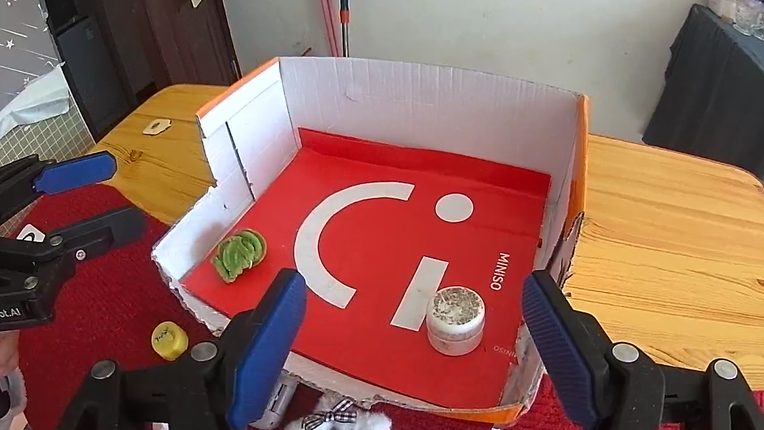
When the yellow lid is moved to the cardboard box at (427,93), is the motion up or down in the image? Up.
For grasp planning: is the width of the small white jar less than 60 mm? Yes.
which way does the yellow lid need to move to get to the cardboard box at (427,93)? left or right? Right.
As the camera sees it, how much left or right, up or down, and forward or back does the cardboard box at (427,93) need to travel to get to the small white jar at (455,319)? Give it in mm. Right by 12 mm, down by 152 mm, back by 105 mm.
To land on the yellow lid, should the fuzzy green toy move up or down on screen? Down.
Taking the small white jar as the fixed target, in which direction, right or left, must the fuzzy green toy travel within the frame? Right.
